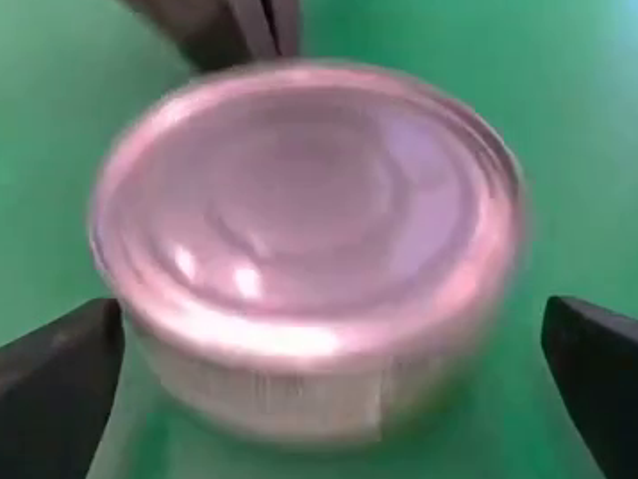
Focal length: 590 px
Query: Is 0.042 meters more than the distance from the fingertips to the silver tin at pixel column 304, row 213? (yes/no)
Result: yes
